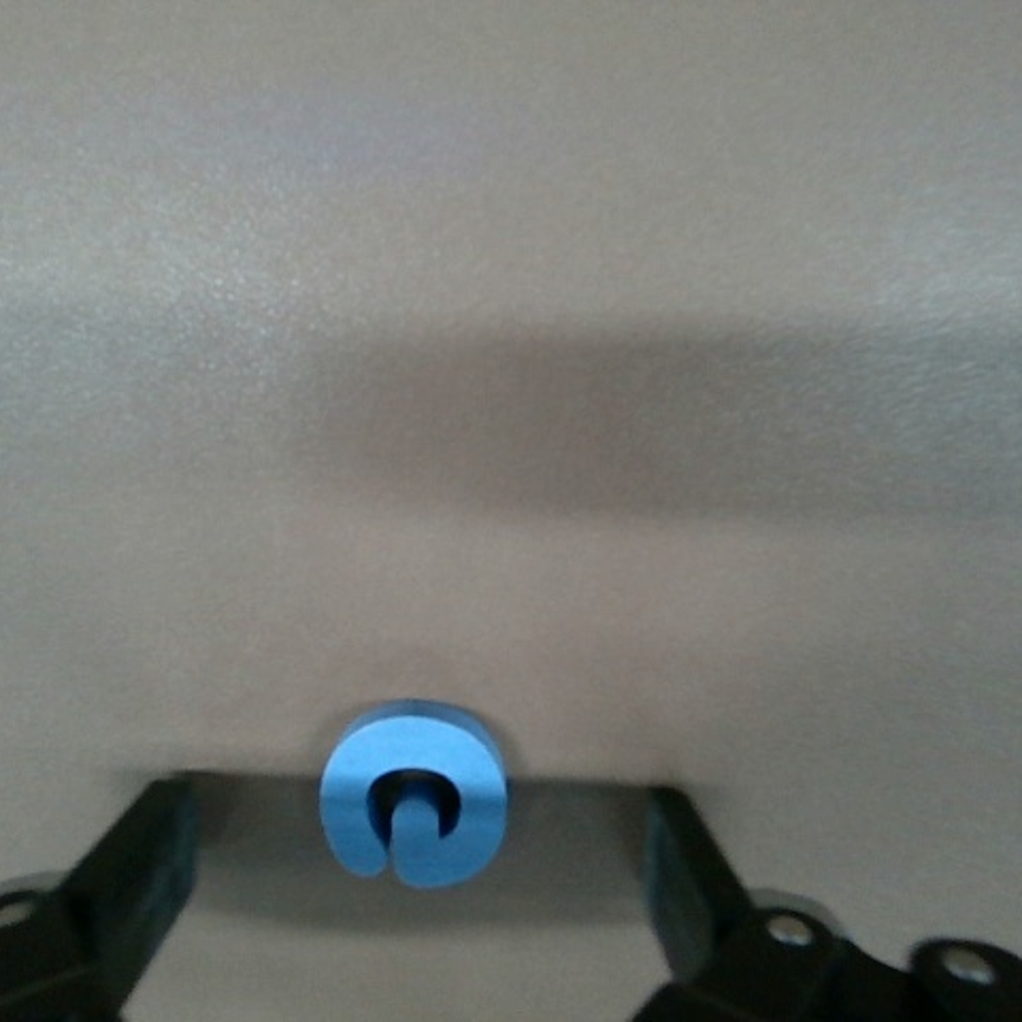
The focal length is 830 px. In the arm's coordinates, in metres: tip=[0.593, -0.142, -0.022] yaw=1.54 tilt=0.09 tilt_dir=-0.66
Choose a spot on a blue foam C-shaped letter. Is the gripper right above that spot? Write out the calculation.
Blue foam C-shaped letter: at (411, 795)
Where the gripper would land: (419, 832)
Gap right in the image ≈ 0.002 m
Gap up in the image ≈ 0.019 m
Image right, in the arm's axes = (cos(yaw), sin(yaw)) = (cos(1.54), sin(1.54)) = (0.031, 1.000)
Image up, in the arm's axes = (-sin(yaw), cos(yaw)) = (-1.000, 0.031)
Move = gap right × image right + gap up × image up = 0.002 × (0.031, 1.000) + 0.019 × (-1.000, 0.031) = (-0.019, 0.003) m
Target = tip + move = (0.593, -0.142) + (-0.019, 0.003) = (0.574, -0.139) m
Length of the move = √((-0.019)² + 0.003²) = 0.019 m
Lined up (within 0.02 m)? 0.019 < 0.02, so yes
